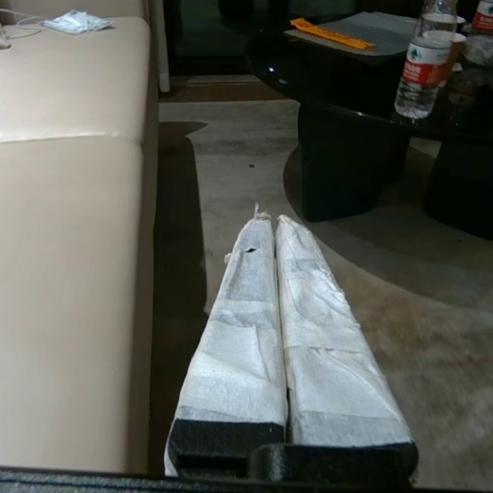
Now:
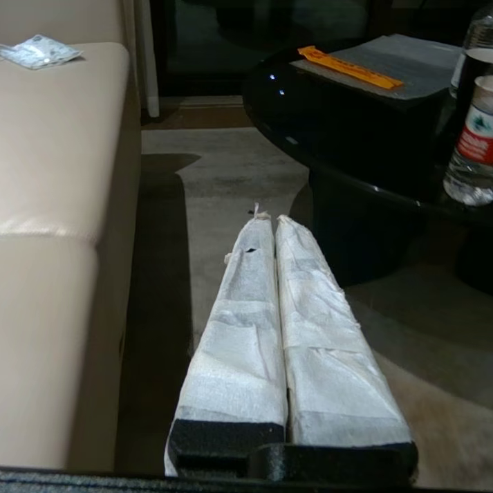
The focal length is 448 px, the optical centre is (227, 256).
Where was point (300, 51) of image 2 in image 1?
[292, 22]
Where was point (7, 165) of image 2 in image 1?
[68, 96]
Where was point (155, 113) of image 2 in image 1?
[166, 89]
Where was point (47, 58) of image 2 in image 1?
[85, 26]
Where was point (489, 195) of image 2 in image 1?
[427, 110]
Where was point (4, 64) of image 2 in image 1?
[49, 32]
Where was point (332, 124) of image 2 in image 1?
[315, 72]
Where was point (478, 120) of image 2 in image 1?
[413, 51]
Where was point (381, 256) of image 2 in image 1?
[359, 192]
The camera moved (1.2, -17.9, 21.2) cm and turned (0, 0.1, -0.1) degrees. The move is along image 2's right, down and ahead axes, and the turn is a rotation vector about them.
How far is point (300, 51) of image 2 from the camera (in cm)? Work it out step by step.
In image 1: (292, 22)
Lens distortion: small
Corrected for the turn = (292, 22) rotated by (0, -0.1, 0.1) degrees = (292, 22)
Parallax in y = 22 − 51 = -29 px
Pixels from centre = 22 − 256 = -234 px
Depth = (focal length × move down − pixels from centre × move ahead) / parallax = (448 × (-17.9) − (-234) × 21.2) / (-29) = (-8019.2 − (-4960.8)) / (-29) = -3058.4 / (-29) = 105.5 cm
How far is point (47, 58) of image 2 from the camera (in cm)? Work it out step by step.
In image 1: (85, 26)
Lens distortion: small
Corrected for the turn = (85, 26) rotated by (0, -0.1, 0.1) degrees = (85, 26)
Parallax in x = 85 − 47 = 38 px
Pixels from centre = 85 − 227 = -142 px
Depth = (focal length × move right − pixels from centre × move ahead) / parallax = (448 × 1.2 − (-142) × 21.2) / 38 = (537.6 − (-3010.4)) / 38 = 3548 / 38 = 93.4 cm
